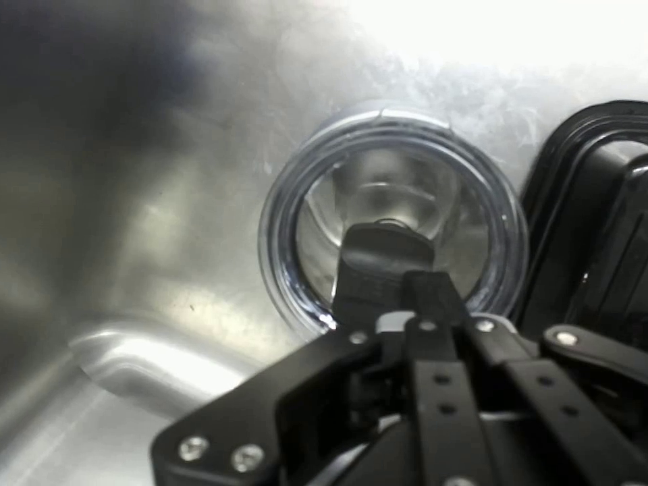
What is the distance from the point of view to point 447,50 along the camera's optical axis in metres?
0.245

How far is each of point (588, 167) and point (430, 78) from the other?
88 mm

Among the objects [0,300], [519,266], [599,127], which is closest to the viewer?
[519,266]

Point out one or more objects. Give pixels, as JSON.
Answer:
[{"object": "clear lid", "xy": [507, 223]}]

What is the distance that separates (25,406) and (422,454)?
243 mm

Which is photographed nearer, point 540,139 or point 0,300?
point 0,300

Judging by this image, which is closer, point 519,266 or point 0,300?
point 519,266

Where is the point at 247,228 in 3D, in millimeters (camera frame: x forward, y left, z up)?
(290, 44, 8)

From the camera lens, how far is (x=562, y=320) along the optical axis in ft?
0.774

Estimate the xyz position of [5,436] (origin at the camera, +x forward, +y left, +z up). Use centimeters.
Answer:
(23.5, 14.7, -9.0)

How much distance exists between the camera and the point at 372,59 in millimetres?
251

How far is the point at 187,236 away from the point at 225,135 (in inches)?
2.53

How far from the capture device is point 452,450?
2.95 inches

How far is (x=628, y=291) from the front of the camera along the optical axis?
224 mm

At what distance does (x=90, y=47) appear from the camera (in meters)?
0.204

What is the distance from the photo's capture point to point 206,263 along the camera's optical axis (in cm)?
29.9

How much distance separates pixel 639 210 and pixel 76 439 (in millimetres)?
294

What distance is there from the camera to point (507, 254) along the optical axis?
18.9 centimetres
